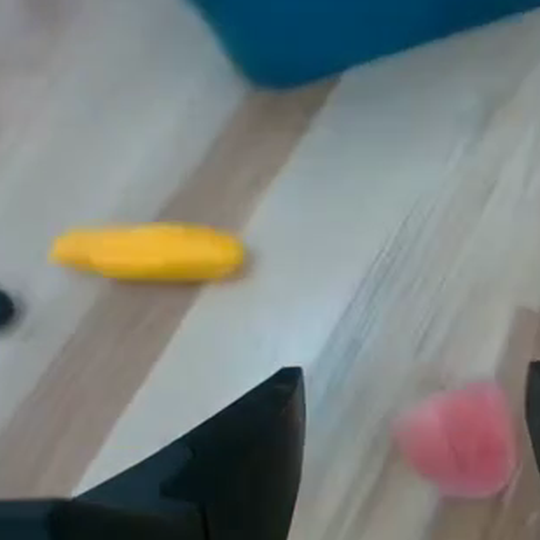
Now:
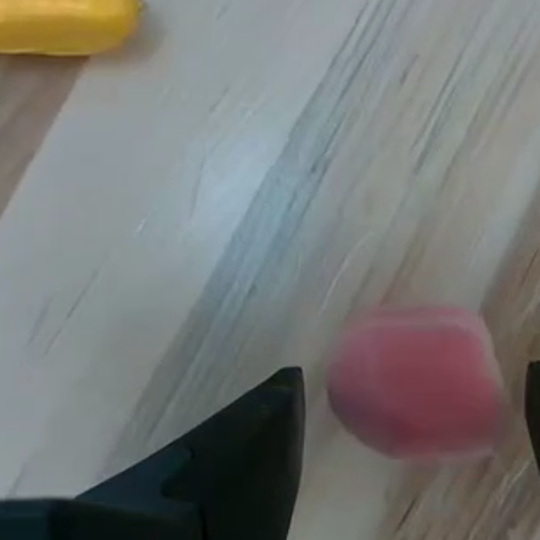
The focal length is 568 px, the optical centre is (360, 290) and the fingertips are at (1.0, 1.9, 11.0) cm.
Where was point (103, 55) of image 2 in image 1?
[216, 279]
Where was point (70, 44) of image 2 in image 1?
[200, 275]
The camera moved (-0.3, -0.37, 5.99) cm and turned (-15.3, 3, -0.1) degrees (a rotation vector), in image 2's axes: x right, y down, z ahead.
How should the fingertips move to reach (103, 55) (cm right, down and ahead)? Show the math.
In image 1: (216, 279)
Lens distortion: small
Without the rotation = (216, 279) rotated by (15.3, -3, 0.1) degrees = (177, 121)
Disparity in x = 177 - 103 = 74 px
Pixels from centre = 177 - 360 = -183 px
Depth = (focal length * move right - pixels from centre * move ahead) / disparity = (568 * (-0.3) - (-183) * 5.99) / 74 = (-170.4 - (-1096.17)) / 74 = 925.77 / 74 = 12.5 cm
Right of the camera = (x - centre x) * depth / focal length = (103 - 360) * 12.5 / 568 = -5.7 cm
Down from the camera = (y - centre y) * depth / focal length = (55 - 290) * 12.5 / 568 = -5.2 cm
From the fingertips = (right, down, depth) - fingertips = (-5.7, -5.2, 12.5) - (1.0, 1.9, 11.0) = (-6.7, -7.1, 1.5) cm
Is that point where the fingertips would close? no
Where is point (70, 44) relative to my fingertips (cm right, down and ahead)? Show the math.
In image 1: (200, 275)
Lens distortion: small
Without the rotation = (200, 275) rotated by (15.3, -3, 0.1) degrees = (159, 116)
Disparity in x = 159 - 70 = 89 px
Pixels from centre = 159 - 360 = -201 px
Depth = (focal length * move right - pixels from centre * move ahead) / disparity = (568 * (-0.3) - (-201) * 5.99) / 89 = (-170.4 - (-1203.99)) / 89 = 1033.59 / 89 = 11.6 cm
Right of the camera = (x - centre x) * depth / focal length = (70 - 360) * 11.6 / 568 = -5.9 cm
Down from the camera = (y - centre y) * depth / focal length = (44 - 290) * 11.6 / 568 = -5.0 cm
From the fingertips = (right, down, depth) - fingertips = (-5.9, -5.0, 11.6) - (1.0, 1.9, 11.0) = (-6.9, -6.9, 0.6) cm
Is that point where the fingertips would close? no
